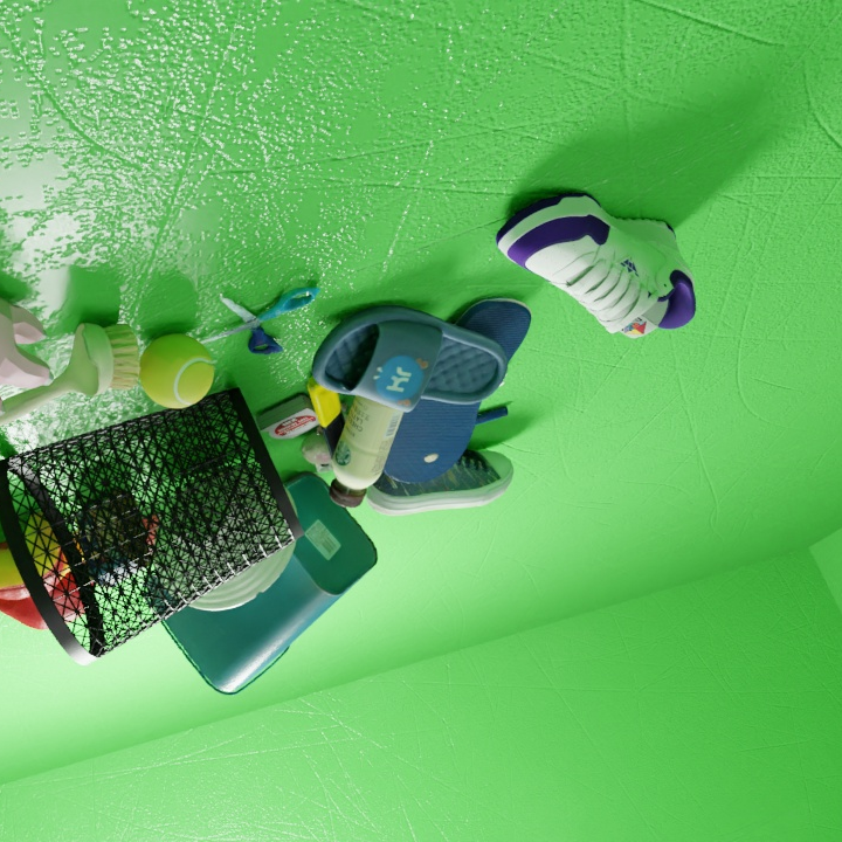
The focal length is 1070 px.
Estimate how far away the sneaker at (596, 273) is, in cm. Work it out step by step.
Opposite edges: (533, 203), (691, 319)
True size across the line of sight ≈ 18.0 cm
Apparent size = √((691 - 533)² + (319 - 203)²) = 196 px
Distance from the camera = focal length · true size / apparent size = 1070 · 18.0 / 196 = 98.3 cm
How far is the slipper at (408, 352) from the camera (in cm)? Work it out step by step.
Opposite edges: (326, 336), (501, 384)
True size across the line of sight ≈ 17.7 cm
Apparent size = √((501 - 326)² + (384 - 336)²) = 181 px
Distance from the camera = focal length · true size / apparent size = 1070 · 17.7 / 181 = 104.6 cm
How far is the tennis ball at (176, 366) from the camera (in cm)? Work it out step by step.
Opposite edges: (139, 371), (215, 371)
True size across the line of sight ≈ 6.6 cm
Apparent size = 215 - 139 = 76 px
Distance from the camera = focal length · true size / apparent size = 1070 · 6.6 / 76 = 92.9 cm
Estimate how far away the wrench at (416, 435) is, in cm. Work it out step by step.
Opposite edges: (316, 405), (503, 416)
True size across the line of sight ≈ 22.8 cm
Apparent size = √((503 - 316)² + (416 - 405)²) = 187 px
Distance from the camera = focal length · true size / apparent size = 1070 · 22.8 / 187 = 130.5 cm
